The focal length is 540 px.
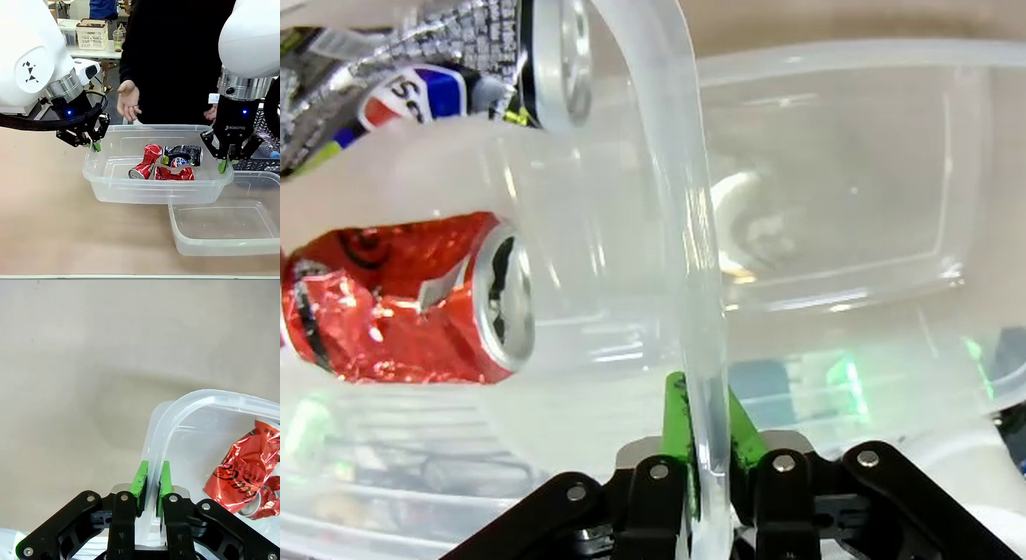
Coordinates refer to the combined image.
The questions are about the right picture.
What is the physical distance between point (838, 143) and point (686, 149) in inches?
7.83

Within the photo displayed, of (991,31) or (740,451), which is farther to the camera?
(991,31)

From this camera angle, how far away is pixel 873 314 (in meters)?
0.352

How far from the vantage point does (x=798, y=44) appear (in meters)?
0.255

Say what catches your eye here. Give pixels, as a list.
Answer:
- red can (391, 317)
- black-silver can (422, 56)

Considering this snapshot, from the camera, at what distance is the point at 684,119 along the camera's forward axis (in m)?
0.116

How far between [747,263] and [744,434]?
0.703ft

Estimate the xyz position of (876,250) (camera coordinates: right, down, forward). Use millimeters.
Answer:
(141, -19, 323)

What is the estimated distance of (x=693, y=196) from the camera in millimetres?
122

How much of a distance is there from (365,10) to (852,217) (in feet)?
0.969

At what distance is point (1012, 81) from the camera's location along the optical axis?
10.00 inches

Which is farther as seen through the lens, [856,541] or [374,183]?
[374,183]

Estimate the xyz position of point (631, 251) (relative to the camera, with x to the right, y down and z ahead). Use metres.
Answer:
(-0.012, -0.016, 0.304)

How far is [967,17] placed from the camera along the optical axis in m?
0.237

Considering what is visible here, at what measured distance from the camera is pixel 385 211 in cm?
29.6

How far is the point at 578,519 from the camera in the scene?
9.5 cm

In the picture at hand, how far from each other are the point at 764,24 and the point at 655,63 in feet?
0.566

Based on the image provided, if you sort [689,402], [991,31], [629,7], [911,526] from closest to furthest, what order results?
[911,526] < [629,7] < [689,402] < [991,31]
